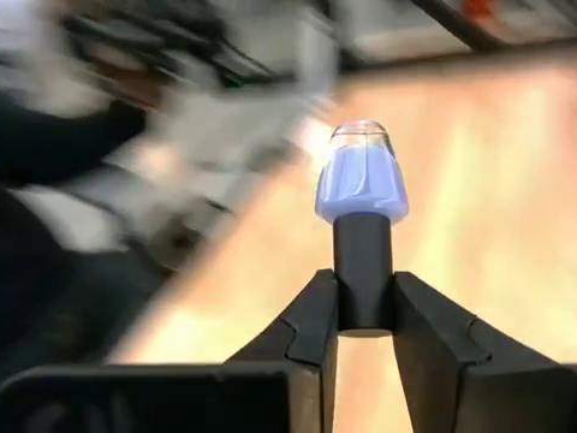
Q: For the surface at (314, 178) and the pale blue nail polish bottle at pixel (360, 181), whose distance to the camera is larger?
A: the surface at (314, 178)
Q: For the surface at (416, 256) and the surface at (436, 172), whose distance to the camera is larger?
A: the surface at (436, 172)
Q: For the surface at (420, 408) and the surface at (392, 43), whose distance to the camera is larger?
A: the surface at (392, 43)
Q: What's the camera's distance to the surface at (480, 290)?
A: 25.9 cm
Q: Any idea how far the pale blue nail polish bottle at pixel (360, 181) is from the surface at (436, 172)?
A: 31.9 cm
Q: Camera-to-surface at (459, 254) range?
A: 29.1 cm
